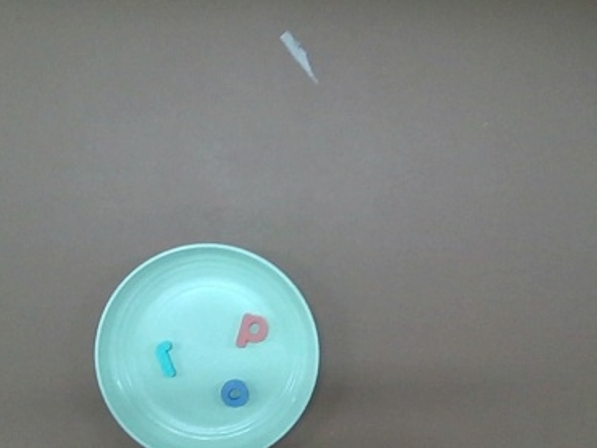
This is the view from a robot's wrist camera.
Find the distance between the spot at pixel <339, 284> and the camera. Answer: Close to 57.7 cm.
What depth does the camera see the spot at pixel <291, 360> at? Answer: Looks like 56.0 cm.
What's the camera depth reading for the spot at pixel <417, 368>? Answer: It's 57.6 cm away.
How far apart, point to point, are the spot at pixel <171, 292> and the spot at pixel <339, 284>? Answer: Around 15.4 cm.
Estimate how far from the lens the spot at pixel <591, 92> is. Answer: Depth: 59.9 cm.
